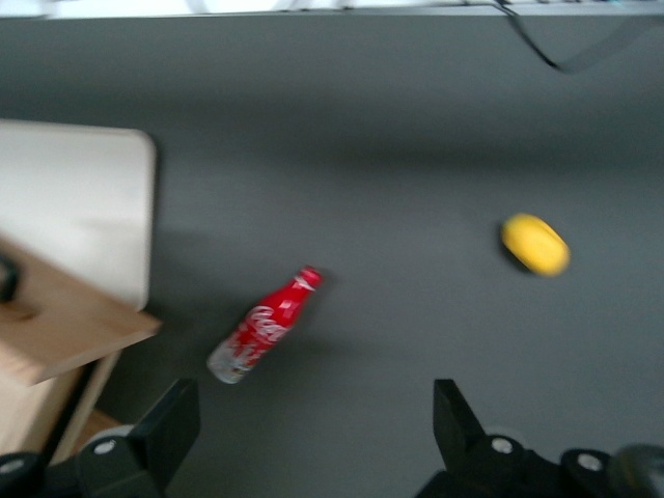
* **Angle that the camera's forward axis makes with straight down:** 7 deg
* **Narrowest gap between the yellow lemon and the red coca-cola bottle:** 23.5cm
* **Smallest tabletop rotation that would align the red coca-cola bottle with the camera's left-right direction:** 47 deg
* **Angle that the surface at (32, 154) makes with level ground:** 0 deg
